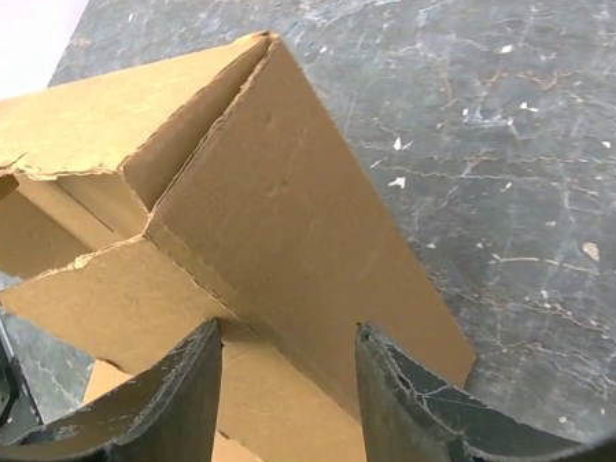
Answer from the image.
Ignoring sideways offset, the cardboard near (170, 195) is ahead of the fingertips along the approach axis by 1 cm.
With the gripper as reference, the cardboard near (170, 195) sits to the left.
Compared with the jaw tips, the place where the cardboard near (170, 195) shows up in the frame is higher.
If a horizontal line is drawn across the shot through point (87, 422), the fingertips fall above it.
